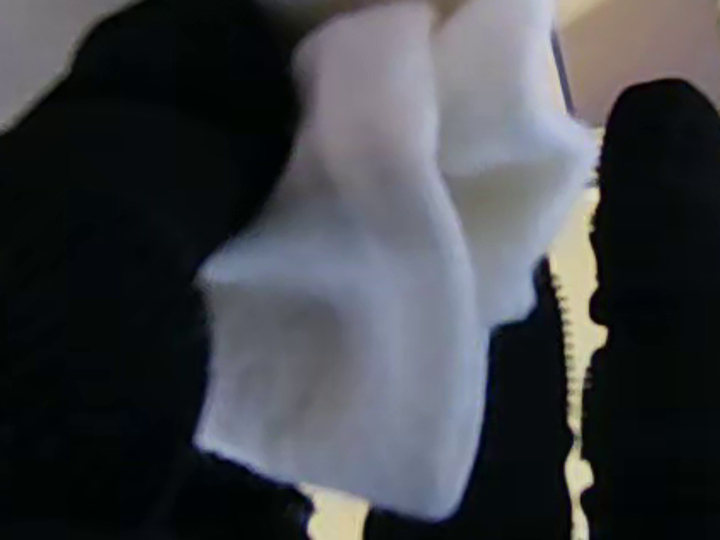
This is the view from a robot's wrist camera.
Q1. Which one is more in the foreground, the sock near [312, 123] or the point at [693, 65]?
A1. The sock near [312, 123], it seems.

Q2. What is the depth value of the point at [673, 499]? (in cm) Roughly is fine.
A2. Approximately 12 cm.

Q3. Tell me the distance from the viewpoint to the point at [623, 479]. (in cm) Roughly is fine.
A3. That's 12 cm.

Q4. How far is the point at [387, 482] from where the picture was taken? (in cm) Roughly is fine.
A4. Close to 11 cm.

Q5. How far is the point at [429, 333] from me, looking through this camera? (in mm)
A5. Estimated at 103 mm.

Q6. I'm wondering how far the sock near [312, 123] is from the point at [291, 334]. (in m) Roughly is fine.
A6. Approximately 0.02 m.

